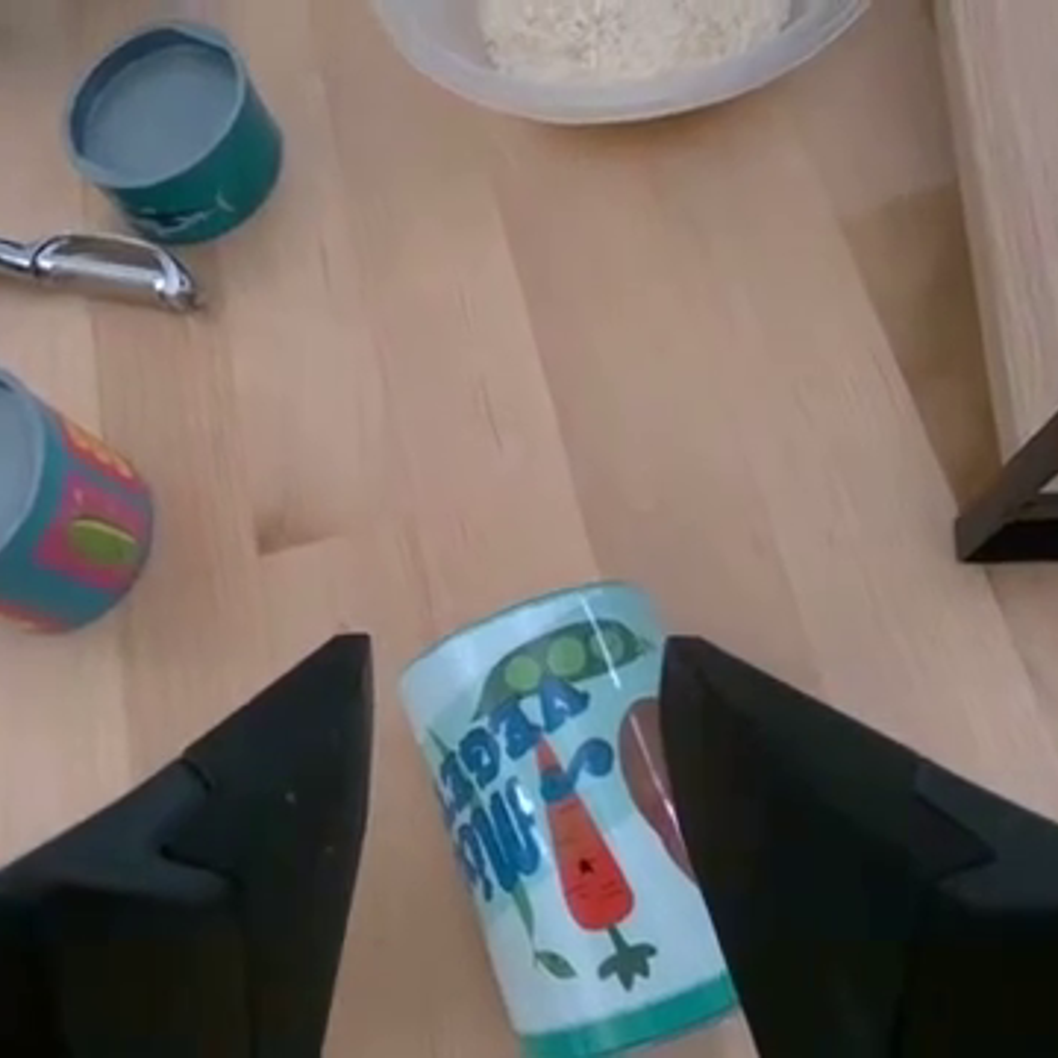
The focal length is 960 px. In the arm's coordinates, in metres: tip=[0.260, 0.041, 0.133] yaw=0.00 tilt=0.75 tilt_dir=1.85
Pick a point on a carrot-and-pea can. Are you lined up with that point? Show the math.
Carrot-and-pea can: pixel (533, 692)
Going straight down, the gripper lands at: (595, 770)
Gap right in the picture ≈ -0.011 m
Gap up in the picture ≈ 0.016 m
Picture right, in the arm's axes = (cos(yaw), sin(yaw)) = (cos(0.00), sin(0.00)) = (1.000, 0.000)
Picture up, in the arm's axes = (-sin(yaw), cos(yaw)) = (0.000, 1.000)
Move = gap right × picture right + gap up × picture up = -0.011 × (1.000, 0.000) + 0.016 × (0.000, 1.000) = (-0.011, 0.016) m
Target = tip + move = (0.260, 0.041) + (-0.011, 0.016) = (0.249, 0.057) m
Distance to move = √((-0.011)² + 0.016²) = 0.019 m
Lined up (within 0.02 m)? 0.019 < 0.02, so yes
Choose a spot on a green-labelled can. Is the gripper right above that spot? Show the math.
Green-labelled can: pixel (174, 133)
Going straight down, the gripper lands at: (595, 770)
Gap right in the picture ≈ -0.125 m
Gap up in the picture ≈ 0.203 m
Picture right, in the arm's axes = (cos(yaw), sin(yaw)) = (cos(0.00), sin(0.00)) = (1.000, 0.000)
Picture up, in the arm's axes = (-sin(yaw), cos(yaw)) = (0.000, 1.000)
Move = gap right × picture right + gap up × picture up = -0.125 × (1.000, 0.000) + 0.203 × (0.000, 1.000) = (-0.125, 0.203) m
Target = tip + move = (0.260, 0.041) + (-0.125, 0.203) = (0.135, 0.244) m
Distance to move = √((-0.125)² + 0.203²) = 0.238 m
Lined up (within 0.02 m)? 0.238 ≥ 0.02, so no
